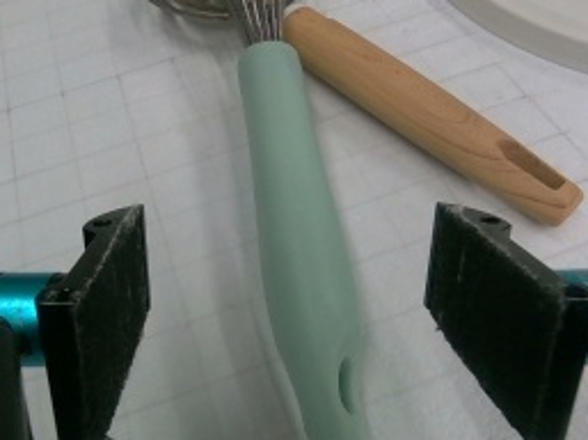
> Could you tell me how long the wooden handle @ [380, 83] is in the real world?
close to 11.5 cm
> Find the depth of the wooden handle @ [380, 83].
17.0 cm, roughly.
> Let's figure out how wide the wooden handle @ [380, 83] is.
It's about 2.0 cm across.
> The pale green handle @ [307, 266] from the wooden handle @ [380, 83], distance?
I get 7.6 cm.
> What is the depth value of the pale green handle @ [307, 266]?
Looks like 13.2 cm.
